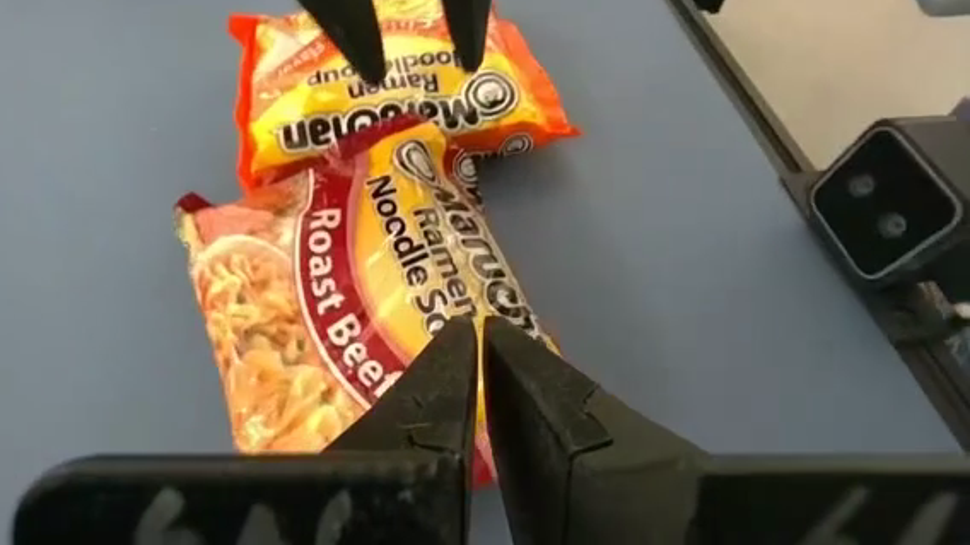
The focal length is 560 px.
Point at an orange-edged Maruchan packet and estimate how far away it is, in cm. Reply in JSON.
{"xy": [308, 101], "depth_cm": 22.1}
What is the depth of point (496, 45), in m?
0.24
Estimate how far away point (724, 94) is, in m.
0.27
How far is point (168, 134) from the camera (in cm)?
26.0
